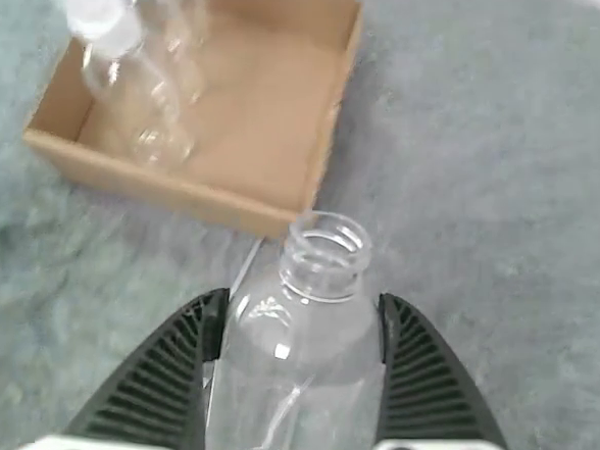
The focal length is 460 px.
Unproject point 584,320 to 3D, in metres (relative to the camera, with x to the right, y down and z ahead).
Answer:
(0.192, 0.065, 0.309)

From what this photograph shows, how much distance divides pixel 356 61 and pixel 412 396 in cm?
31.6

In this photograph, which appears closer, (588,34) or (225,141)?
(225,141)

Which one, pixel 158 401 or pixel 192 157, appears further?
pixel 192 157

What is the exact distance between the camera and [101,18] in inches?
7.22

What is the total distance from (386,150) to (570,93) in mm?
169

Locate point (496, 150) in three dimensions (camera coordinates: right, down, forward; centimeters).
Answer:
(14.8, -5.6, 34.8)

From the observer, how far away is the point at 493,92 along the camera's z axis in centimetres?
36.6

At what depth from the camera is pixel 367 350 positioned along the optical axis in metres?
0.125

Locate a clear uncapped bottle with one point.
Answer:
(301, 312)

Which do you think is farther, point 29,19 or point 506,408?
point 29,19

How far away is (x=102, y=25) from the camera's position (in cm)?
18.5

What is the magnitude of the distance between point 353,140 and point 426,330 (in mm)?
240

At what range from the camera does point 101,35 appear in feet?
0.618

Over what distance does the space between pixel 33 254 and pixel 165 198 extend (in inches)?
3.57

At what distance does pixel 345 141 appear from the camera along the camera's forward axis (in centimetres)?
33.8

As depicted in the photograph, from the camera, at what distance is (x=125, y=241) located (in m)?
0.292

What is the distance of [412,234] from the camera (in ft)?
1.041

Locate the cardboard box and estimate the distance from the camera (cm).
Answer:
[179,185], 24.6 cm
